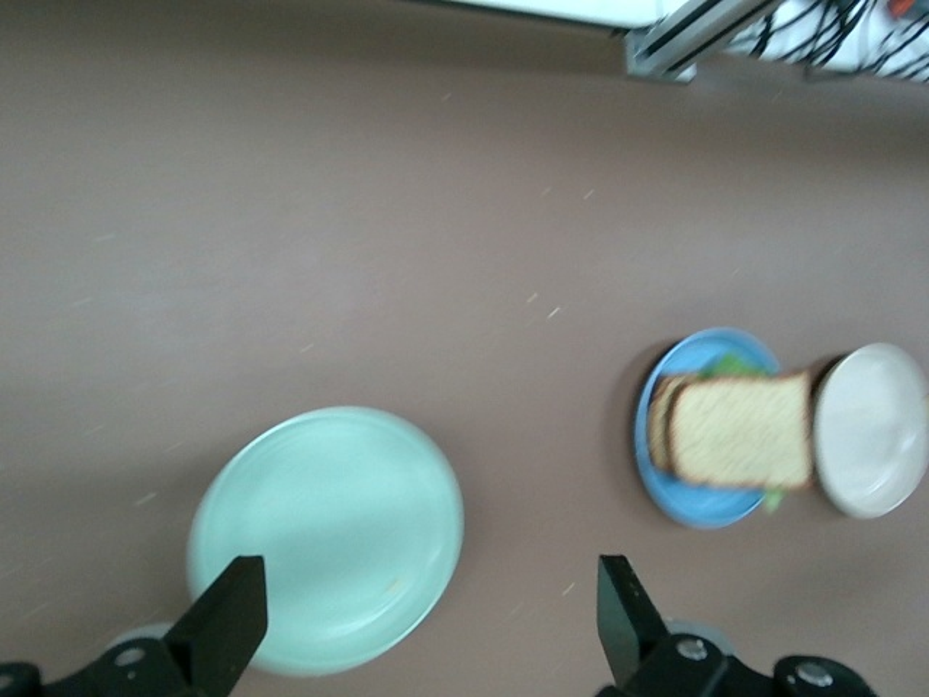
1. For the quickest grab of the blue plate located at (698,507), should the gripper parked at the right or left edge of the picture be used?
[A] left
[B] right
[B] right
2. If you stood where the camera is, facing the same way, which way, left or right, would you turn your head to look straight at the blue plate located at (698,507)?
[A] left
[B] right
[B] right
